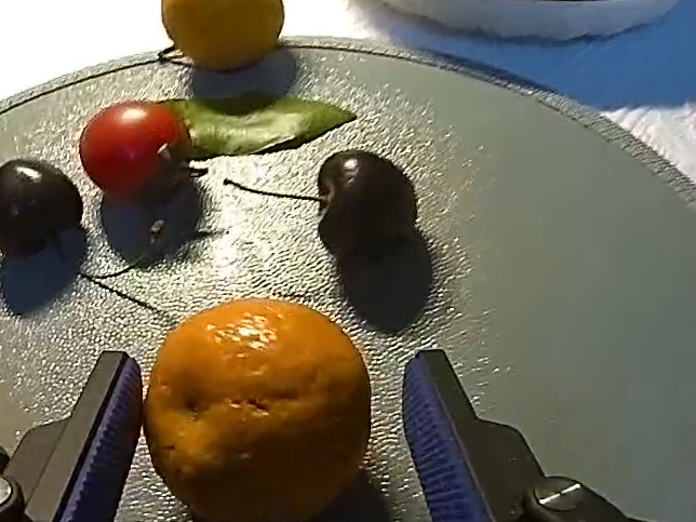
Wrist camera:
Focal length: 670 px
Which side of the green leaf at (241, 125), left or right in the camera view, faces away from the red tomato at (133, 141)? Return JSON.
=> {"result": "right"}
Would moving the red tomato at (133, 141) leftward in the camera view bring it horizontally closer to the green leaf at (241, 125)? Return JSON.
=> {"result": "no"}
